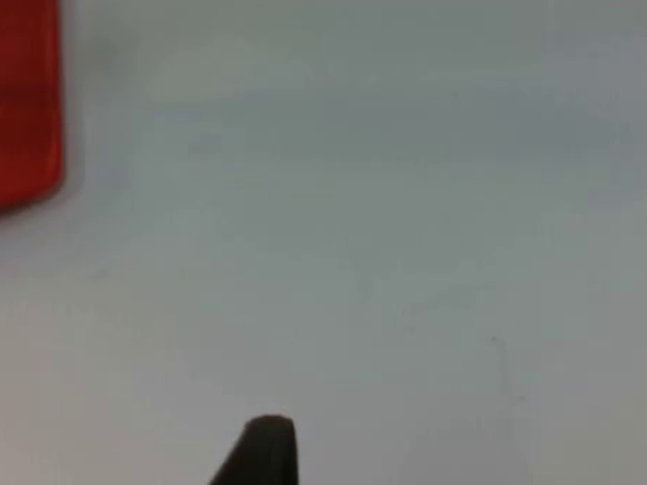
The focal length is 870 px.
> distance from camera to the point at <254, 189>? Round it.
21 inches.
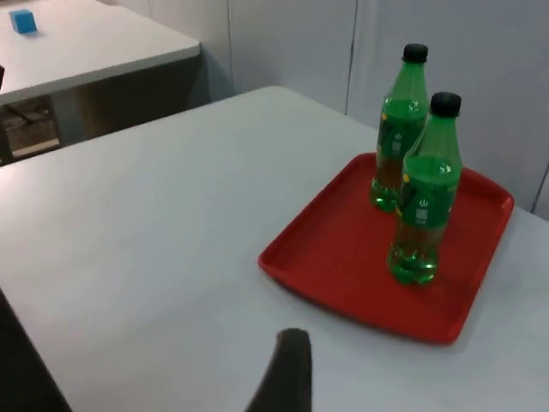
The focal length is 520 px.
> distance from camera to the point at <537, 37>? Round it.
28 inches.
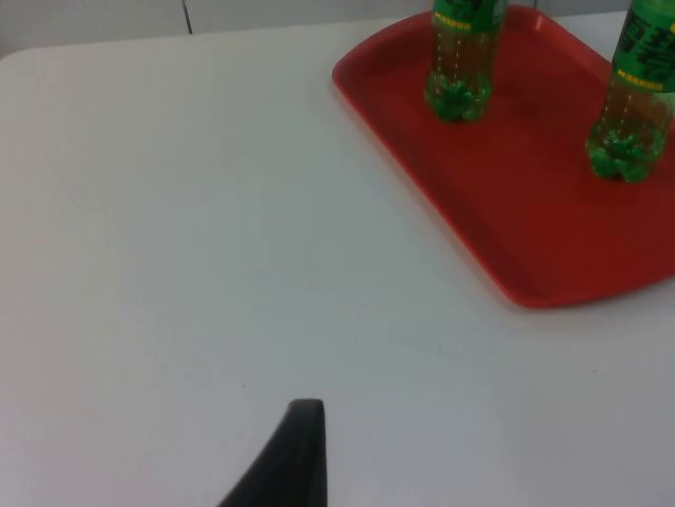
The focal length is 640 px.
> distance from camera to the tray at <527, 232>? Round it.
21 inches.
